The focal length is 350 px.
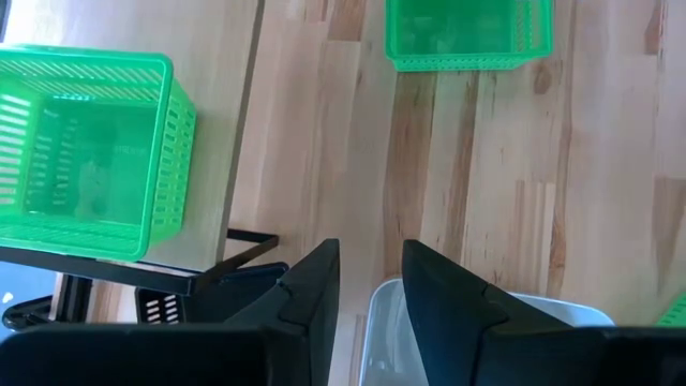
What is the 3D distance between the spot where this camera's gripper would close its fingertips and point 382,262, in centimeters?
26.7

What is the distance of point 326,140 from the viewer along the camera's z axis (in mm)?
386

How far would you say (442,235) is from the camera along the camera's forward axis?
366mm

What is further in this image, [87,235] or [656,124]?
[656,124]

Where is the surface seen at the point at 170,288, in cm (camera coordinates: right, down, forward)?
(-10.3, 5.5, 20.3)

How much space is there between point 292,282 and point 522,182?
35.0cm

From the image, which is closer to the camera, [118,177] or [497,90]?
[118,177]

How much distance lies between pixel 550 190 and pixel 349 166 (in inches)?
8.32

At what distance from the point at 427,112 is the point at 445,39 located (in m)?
0.084

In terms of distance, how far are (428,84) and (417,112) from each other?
0.033m

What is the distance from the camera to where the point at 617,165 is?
35.4 cm

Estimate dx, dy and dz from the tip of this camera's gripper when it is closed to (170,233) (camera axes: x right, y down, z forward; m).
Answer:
(-0.122, 0.005, 0.112)

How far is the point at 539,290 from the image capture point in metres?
0.352

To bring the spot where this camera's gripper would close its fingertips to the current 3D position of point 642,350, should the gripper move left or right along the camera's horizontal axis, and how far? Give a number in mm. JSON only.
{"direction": "right", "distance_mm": 21}

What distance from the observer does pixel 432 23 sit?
15.09 inches

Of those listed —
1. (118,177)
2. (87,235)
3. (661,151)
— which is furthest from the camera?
(661,151)

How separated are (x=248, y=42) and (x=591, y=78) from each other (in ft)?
1.150

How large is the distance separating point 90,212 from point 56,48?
0.108 m

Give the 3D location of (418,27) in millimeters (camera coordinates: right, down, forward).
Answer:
(81, -188, 384)

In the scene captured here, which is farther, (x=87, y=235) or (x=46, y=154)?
(x=46, y=154)

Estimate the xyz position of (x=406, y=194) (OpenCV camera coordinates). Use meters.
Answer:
(0.066, -0.002, 0.373)

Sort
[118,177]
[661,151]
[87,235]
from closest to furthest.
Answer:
1. [87,235]
2. [118,177]
3. [661,151]

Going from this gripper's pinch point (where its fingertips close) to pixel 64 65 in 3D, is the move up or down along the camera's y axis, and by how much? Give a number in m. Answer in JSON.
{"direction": "up", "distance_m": 0.097}

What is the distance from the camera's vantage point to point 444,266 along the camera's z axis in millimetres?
84

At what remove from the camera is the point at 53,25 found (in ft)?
0.845

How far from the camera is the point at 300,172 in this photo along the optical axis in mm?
386

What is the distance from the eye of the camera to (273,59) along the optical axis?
1.310ft
